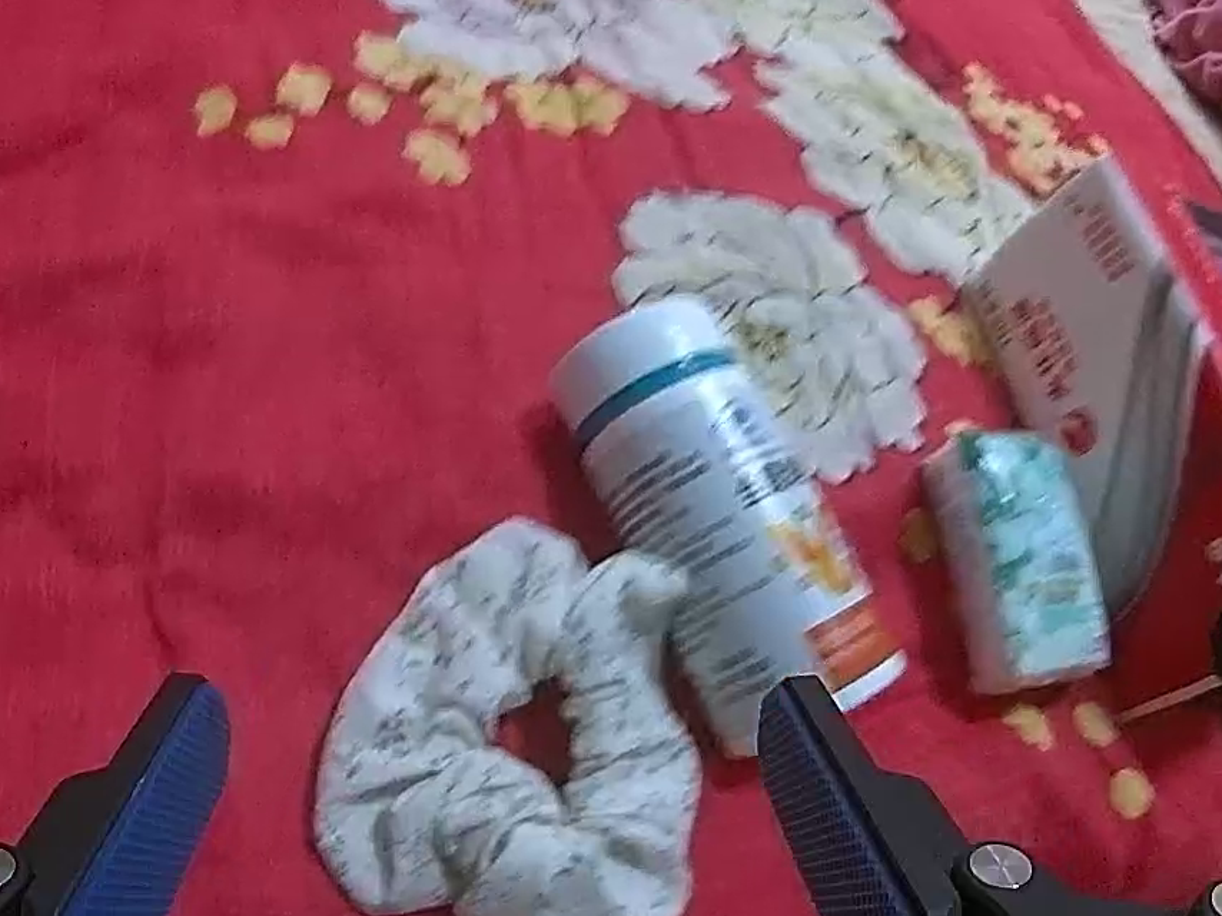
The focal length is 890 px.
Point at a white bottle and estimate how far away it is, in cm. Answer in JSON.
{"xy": [720, 520], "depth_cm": 19.3}
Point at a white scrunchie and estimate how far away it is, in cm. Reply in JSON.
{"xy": [512, 785], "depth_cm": 16.9}
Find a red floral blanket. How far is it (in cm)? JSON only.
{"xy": [19, 219], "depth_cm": 22.2}
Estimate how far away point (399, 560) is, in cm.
20.5
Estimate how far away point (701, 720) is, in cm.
20.2
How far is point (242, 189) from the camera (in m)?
0.24
